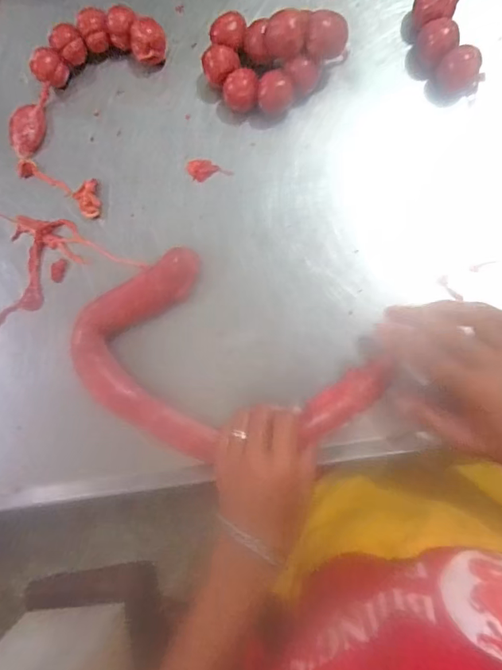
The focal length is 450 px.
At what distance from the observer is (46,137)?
0.461 metres

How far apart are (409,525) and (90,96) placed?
1.719 ft

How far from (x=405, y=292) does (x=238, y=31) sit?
11.47 inches

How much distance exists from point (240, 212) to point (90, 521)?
4.304 ft

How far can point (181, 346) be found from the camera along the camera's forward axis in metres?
0.443

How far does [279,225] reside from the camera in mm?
438

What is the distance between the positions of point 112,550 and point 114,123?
52.60 inches

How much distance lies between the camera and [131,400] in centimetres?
43.9

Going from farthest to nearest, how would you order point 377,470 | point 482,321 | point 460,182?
point 377,470, point 460,182, point 482,321

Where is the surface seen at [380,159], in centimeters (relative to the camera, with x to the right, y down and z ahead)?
(12.6, -17.2, 43.8)

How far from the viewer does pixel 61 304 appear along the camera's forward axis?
1.533ft

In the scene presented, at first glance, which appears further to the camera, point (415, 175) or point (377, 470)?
point (377, 470)

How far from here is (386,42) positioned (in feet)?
1.386

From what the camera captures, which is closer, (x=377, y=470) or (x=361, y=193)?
(x=361, y=193)

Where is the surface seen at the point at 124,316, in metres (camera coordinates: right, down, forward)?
(-0.122, -0.018, 0.435)

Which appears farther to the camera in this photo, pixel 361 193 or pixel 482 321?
pixel 361 193

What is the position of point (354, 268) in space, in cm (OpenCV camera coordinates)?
(9.9, -6.4, 43.1)

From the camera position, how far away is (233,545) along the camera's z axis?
36.2cm

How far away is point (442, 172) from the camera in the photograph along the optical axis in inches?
17.12

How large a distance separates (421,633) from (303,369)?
23.5cm

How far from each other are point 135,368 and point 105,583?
1244mm

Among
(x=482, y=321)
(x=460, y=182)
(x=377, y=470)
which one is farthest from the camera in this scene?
(x=377, y=470)

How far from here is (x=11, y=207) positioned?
47.2cm
